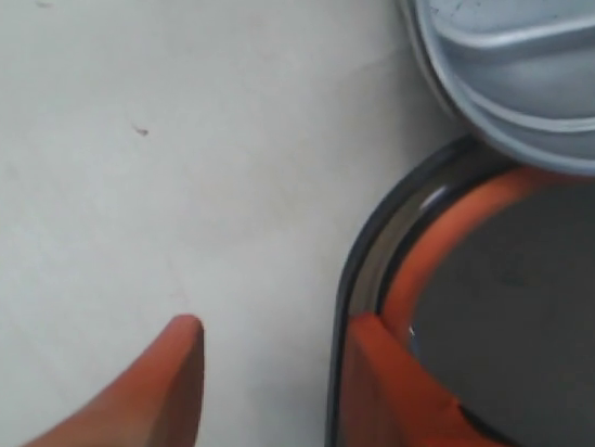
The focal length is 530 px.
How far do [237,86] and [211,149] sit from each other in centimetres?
1.9

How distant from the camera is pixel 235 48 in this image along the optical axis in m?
0.14

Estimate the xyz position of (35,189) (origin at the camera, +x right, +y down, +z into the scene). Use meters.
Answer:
(-0.076, -0.010, 0.154)

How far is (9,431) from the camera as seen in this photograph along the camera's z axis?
0.19 meters

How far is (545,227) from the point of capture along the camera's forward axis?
0.509ft

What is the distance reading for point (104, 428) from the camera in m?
0.07

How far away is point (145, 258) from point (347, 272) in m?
0.06

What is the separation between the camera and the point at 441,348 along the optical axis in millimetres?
171

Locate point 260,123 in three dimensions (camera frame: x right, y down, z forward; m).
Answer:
(-0.010, -0.028, 0.149)

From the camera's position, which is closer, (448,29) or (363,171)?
(448,29)

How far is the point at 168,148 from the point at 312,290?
6.4cm

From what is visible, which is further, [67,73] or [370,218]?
[370,218]

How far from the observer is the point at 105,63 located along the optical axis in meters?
0.14

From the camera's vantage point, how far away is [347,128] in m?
0.15

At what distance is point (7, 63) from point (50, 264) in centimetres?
6.1

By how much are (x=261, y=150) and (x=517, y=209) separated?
0.241 ft

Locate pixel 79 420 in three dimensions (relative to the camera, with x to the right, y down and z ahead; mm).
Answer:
(-30, 27, 75)

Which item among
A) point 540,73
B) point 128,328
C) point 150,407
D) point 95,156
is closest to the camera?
point 150,407

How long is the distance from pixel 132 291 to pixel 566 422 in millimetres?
161

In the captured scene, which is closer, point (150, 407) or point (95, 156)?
point (150, 407)

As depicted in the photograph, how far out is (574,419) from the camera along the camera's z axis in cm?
20.1

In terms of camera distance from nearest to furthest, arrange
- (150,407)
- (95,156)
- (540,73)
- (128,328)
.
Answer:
(150,407) → (540,73) → (95,156) → (128,328)

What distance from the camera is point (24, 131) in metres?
0.15
